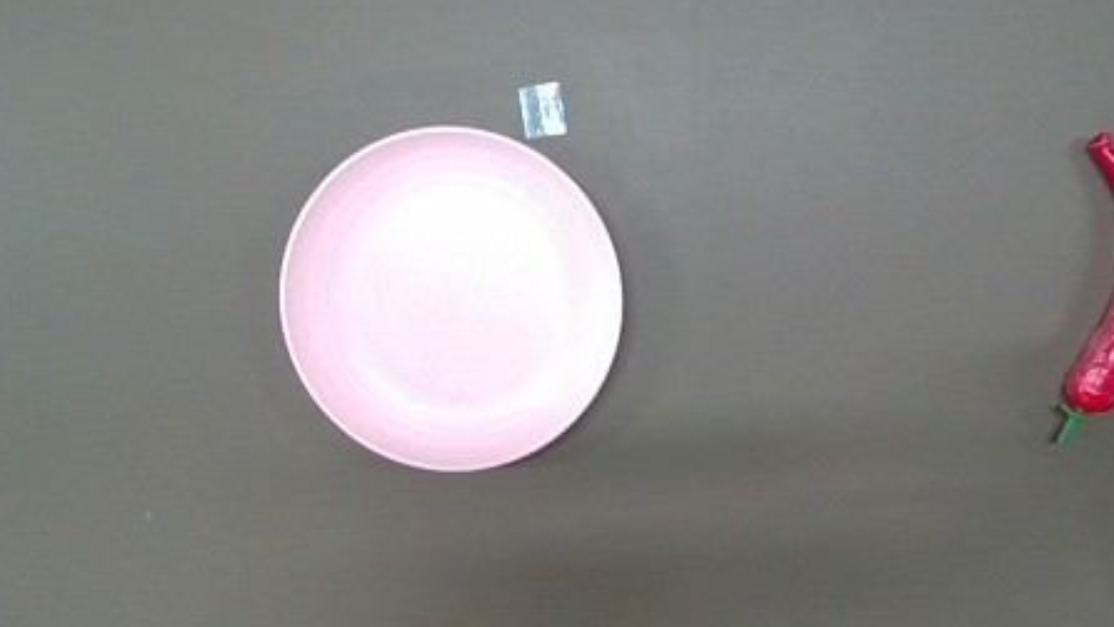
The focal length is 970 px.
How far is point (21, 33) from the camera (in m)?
0.567
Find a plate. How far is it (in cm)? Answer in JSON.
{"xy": [450, 271], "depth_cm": 56.9}
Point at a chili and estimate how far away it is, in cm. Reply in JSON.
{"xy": [1100, 375], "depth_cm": 54.4}
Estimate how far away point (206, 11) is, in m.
0.562
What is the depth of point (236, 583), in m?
0.605
